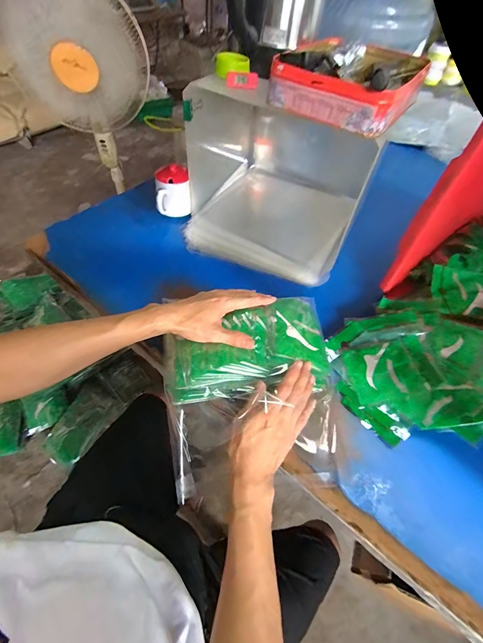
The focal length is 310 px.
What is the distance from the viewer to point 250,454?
1.295ft

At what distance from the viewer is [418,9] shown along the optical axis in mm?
591

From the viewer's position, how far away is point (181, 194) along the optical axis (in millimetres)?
713

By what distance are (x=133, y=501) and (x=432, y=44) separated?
4.887 ft

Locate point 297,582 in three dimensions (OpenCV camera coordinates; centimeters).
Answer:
(10.8, 49.9, 58.4)

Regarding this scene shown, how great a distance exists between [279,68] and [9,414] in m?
1.346

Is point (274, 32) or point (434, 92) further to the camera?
point (434, 92)

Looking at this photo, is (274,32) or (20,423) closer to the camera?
(274,32)

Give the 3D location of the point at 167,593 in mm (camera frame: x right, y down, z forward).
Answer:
(-99, 363, 407)

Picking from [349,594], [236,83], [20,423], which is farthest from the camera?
[20,423]

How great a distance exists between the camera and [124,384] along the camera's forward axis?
121.9 cm

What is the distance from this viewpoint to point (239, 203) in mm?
843

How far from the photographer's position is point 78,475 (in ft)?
1.979

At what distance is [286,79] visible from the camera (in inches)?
17.86

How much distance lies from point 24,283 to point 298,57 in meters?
1.436

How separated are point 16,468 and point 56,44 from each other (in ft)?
4.467

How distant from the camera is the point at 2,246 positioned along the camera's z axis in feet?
5.746

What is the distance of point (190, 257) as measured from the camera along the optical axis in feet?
2.349

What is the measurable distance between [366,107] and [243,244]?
35.5cm

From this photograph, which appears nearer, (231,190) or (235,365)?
(235,365)

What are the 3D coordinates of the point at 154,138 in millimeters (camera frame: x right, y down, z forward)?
(-665, -1407, 2342)

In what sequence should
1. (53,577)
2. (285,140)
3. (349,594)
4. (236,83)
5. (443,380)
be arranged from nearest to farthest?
(53,577) < (443,380) < (236,83) < (285,140) < (349,594)

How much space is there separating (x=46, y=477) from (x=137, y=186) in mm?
1028
